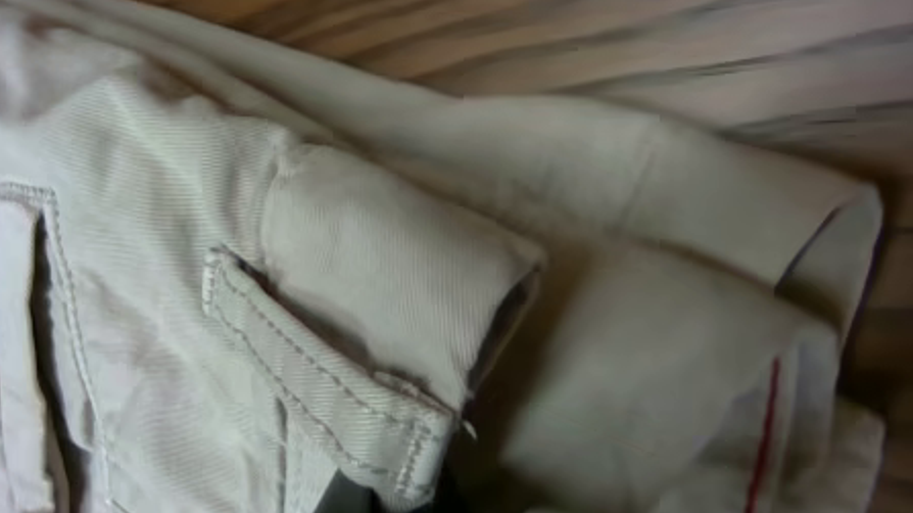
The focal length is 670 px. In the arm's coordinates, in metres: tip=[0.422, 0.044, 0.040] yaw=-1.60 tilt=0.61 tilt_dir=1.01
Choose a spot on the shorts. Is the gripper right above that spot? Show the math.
Shorts: at (154, 248)
Spot straight below the gripper: (449, 441)
Error right in the image ≈ -0.062 m
Error up in the image ≈ 0.029 m
Image right, in the arm's axes = (cos(yaw), sin(yaw)) = (cos(-1.60), sin(-1.60)) = (-0.029, -1.000)
Image up, in the arm's axes = (-sin(yaw), cos(yaw)) = (1.000, -0.029)
Move = error right × image right + error up × image up = -0.062 × (-0.029, -1.000) + 0.029 × (1.000, -0.029) = (0.031, 0.061) m
Goal = tip + move = (0.422, 0.044) + (0.031, 0.061) = (0.453, 0.105) m
Length of the move = √(0.031² + 0.061²) = 0.068 m
Lined up (within 0.02 m)? 0.068 ≥ 0.02, so no
